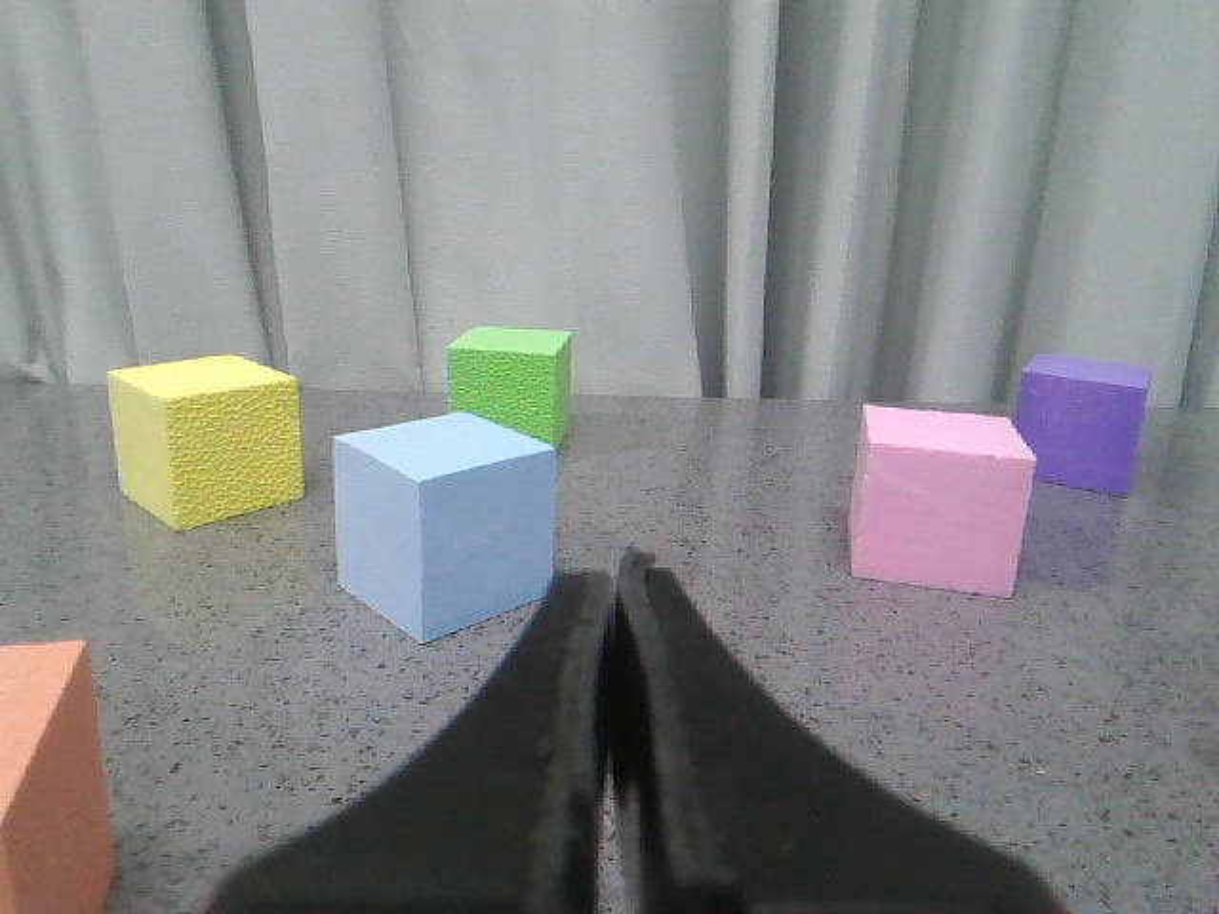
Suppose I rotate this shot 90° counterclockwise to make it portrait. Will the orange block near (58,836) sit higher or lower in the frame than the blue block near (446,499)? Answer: lower
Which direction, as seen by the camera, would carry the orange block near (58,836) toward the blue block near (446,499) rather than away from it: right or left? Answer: right
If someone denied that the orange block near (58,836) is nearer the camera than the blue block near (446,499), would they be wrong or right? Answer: wrong
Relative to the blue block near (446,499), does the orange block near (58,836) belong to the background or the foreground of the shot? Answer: the foreground
